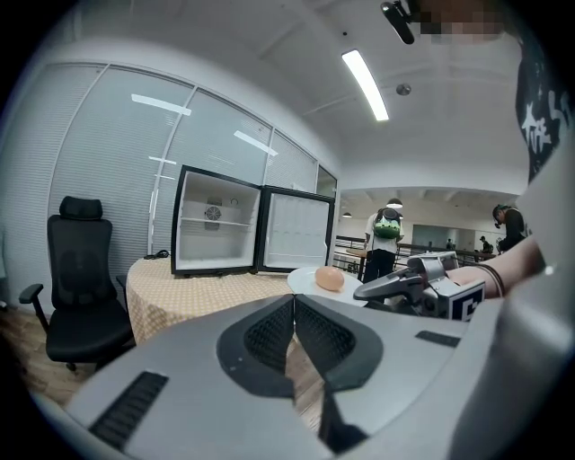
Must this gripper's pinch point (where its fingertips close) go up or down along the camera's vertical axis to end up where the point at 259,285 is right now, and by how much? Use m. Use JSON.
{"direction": "down", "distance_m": 0.200}

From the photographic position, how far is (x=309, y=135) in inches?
86.45

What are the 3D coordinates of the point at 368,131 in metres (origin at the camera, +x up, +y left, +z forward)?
(2.301, -1.858, 2.500)

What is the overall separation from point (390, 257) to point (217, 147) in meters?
2.35

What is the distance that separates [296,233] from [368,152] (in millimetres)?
3219

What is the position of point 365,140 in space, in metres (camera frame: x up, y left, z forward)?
(2.172, -1.843, 2.701)

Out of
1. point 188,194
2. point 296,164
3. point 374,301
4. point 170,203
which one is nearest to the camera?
point 374,301

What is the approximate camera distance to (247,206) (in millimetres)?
797

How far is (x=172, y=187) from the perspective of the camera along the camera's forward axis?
93.8 cm

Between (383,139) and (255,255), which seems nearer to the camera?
(255,255)

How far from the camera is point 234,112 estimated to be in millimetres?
1226

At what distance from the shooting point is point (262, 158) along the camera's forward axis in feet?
5.21

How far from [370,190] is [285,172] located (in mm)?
2103

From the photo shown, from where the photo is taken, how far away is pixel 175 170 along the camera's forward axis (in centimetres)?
93.8

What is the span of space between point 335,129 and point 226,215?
3341mm

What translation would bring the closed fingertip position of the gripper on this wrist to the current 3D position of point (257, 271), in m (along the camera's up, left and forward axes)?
(-0.175, 0.181, 0.595)

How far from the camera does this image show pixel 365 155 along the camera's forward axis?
2.73 m

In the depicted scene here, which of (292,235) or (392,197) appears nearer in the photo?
(292,235)

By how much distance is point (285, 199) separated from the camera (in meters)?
0.72

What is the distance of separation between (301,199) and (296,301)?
0.68 meters

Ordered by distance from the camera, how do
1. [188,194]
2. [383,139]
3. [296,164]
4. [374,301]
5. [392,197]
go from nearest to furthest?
[374,301], [188,194], [296,164], [383,139], [392,197]

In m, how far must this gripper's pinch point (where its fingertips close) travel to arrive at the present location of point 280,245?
0.61

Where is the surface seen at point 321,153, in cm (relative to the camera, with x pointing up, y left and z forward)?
(154.3, -64.0, 248.4)

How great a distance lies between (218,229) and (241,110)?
5.060 feet

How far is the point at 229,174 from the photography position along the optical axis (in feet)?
4.30

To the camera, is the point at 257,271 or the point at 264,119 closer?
the point at 257,271

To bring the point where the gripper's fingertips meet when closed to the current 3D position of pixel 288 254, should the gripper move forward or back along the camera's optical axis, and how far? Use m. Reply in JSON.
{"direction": "forward", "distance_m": 0.607}
